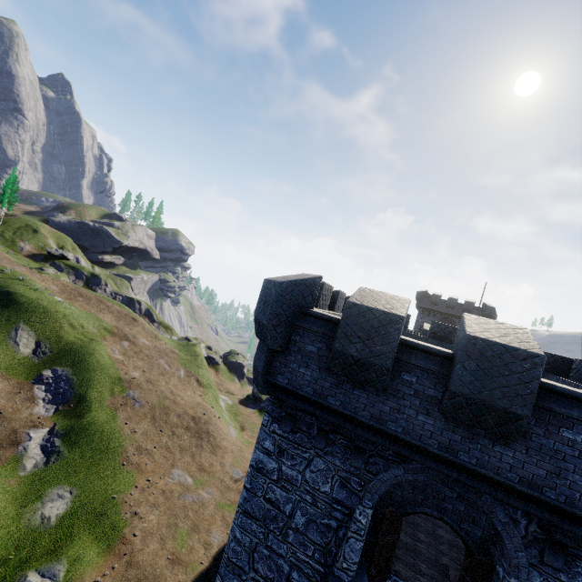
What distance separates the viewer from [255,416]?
1660 inches

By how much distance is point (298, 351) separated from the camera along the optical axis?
781cm

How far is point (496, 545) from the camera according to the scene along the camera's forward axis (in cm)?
687

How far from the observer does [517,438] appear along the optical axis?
5637 millimetres

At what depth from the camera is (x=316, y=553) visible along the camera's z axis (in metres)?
7.51

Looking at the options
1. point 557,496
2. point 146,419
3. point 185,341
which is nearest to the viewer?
point 557,496

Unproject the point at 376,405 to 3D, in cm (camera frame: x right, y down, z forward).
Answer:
(205, 272, 693)

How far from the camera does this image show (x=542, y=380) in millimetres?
5887

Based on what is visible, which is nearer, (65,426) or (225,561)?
(225,561)

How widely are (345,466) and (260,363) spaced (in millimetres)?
3412

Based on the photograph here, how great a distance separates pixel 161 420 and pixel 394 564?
82.2ft

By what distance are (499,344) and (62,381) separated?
3516 cm

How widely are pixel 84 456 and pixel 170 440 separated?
656cm

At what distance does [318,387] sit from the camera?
7.50 m

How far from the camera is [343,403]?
7227 millimetres

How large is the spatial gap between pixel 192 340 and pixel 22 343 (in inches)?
875

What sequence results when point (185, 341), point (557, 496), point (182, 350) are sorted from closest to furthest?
point (557, 496) < point (182, 350) < point (185, 341)

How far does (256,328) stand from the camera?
865cm

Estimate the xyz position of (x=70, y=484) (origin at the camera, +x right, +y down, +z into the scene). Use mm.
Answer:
(-15346, 13447, 20250)

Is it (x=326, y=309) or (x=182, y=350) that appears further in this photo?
(x=182, y=350)

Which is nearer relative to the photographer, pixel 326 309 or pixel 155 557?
pixel 326 309

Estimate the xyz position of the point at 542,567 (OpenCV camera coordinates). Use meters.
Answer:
(5.08, 5.59, 5.88)

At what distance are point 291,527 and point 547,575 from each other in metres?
5.55
